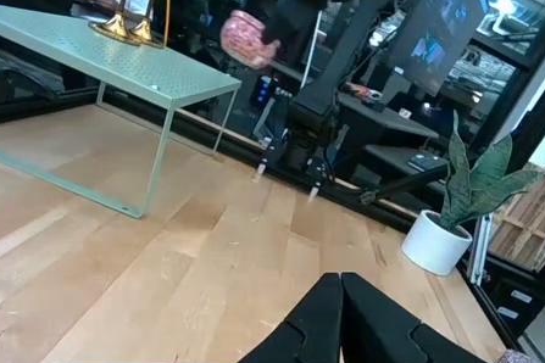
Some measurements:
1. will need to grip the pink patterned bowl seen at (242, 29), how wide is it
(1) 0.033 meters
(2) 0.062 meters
(2) 0.062 meters
